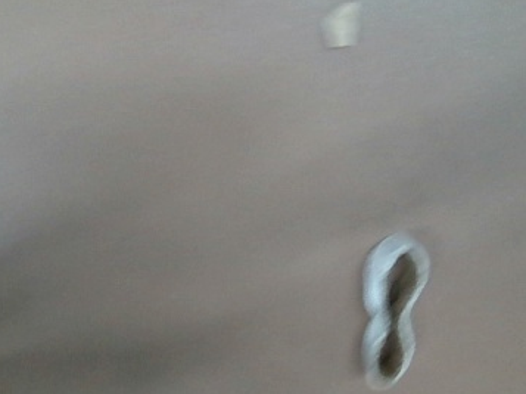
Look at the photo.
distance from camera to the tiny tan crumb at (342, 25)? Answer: 23.3 cm
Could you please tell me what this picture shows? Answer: A blurry view of a plain greyish-brown surface with a pale figure-eight-shaped object that has a dark brown hollow, and a small off-white piece near the top.
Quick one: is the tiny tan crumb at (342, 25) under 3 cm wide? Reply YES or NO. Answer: YES
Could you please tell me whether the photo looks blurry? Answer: Yes, the photo looks blurry.
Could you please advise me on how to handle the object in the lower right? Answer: Grip it gently by its sides.
